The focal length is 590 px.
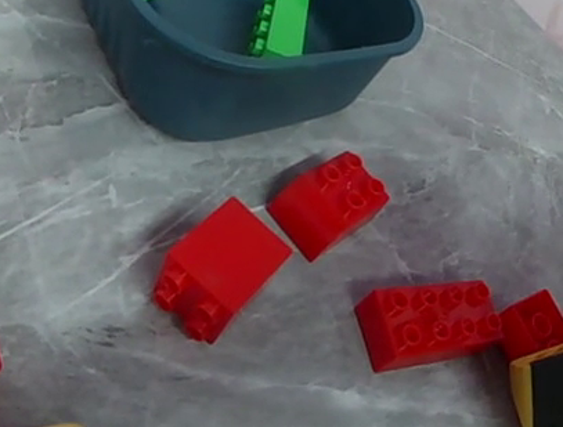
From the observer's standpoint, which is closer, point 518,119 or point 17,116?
point 17,116

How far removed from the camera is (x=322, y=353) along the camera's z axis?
9.34 inches

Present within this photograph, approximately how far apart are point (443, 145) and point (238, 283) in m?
0.19

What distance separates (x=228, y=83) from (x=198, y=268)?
0.07 meters

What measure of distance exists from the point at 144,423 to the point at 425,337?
120 mm

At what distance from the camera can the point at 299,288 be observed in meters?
0.25

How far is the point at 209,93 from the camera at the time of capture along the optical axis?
0.23 metres

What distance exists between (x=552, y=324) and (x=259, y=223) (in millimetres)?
157

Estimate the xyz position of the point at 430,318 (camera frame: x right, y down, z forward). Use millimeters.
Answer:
(64, 46, 244)

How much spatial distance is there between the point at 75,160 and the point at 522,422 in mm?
229

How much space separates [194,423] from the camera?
201mm

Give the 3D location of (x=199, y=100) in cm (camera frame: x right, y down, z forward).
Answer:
(-3.4, -4.6, 23.6)

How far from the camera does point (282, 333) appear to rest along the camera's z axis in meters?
0.23

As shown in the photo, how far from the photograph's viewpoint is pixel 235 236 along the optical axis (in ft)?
0.70

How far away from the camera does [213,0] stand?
1.086 ft

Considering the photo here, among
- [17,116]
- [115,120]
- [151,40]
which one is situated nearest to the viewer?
[151,40]

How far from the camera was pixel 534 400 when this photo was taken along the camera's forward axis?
0.717 feet

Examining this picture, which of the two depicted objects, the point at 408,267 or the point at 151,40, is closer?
the point at 151,40

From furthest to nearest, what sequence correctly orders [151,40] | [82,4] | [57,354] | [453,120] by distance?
[453,120]
[82,4]
[151,40]
[57,354]

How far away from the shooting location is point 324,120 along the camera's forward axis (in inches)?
12.40

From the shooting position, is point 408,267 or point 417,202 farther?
point 417,202

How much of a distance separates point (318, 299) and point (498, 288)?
0.358 ft

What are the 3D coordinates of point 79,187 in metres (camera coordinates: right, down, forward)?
(-0.086, -0.010, 0.235)
